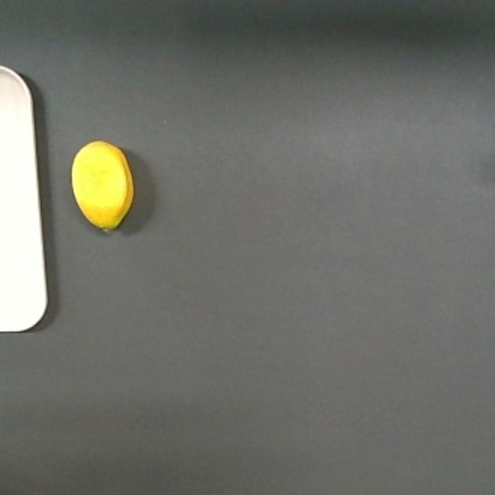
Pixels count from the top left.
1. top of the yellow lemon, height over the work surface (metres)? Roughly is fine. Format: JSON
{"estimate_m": 0.04}
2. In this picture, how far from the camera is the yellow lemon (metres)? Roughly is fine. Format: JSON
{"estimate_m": 0.56}
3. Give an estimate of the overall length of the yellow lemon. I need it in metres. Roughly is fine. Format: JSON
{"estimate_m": 0.08}
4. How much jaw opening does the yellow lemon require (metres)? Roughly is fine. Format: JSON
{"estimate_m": 0.06}
